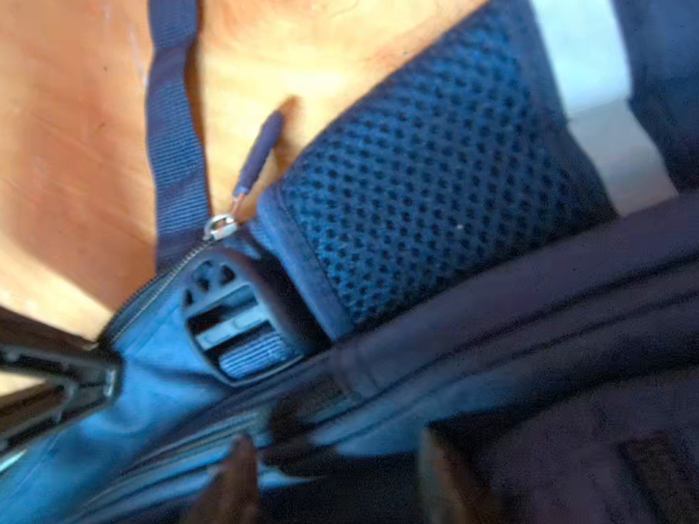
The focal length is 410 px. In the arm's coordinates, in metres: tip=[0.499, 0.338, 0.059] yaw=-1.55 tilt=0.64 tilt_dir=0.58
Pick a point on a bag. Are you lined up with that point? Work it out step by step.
Bag: pixel (447, 245)
Going straight down, the gripper lands at: (337, 452)
Gap right in the picture: about 0.024 m
Gap up in the picture: about 0.045 m
Picture right, in the arm's axes = (cos(yaw), sin(yaw)) = (cos(-1.55), sin(-1.55)) = (0.021, -1.000)
Picture up, in the arm's axes = (-sin(yaw), cos(yaw)) = (1.000, 0.021)
Move = gap right * picture right + gap up * picture up = 0.024 * (0.021, -1.000) + 0.045 * (1.000, 0.021) = (0.046, -0.023) m
Target = tip + move = (0.499, 0.338) + (0.046, -0.023) = (0.545, 0.315) m
Distance to move = sqrt(0.046^2 + (-0.023)^2) = 0.051 m
Lined up (within 0.02 m)? 0.051 >= 0.02, so no
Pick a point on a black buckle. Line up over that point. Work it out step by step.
Black buckle: pixel (251, 327)
Going straight down, the gripper lands at: (337, 452)
Gap right in the picture: about -0.029 m
Gap up in the picture: about 0.024 m
Picture right, in the arm's axes = (cos(yaw), sin(yaw)) = (cos(-1.55), sin(-1.55)) = (0.021, -1.000)
Picture up, in the arm's axes = (-sin(yaw), cos(yaw)) = (1.000, 0.021)
Move = gap right * picture right + gap up * picture up = -0.029 * (0.021, -1.000) + 0.024 * (1.000, 0.021) = (0.023, 0.030) m
Target = tip + move = (0.499, 0.338) + (0.023, 0.030) = (0.522, 0.368) m
Distance to move = sqrt(0.023^2 + 0.030^2) = 0.038 m
Already lined up (within 0.02 m)? 0.038 >= 0.02, so no
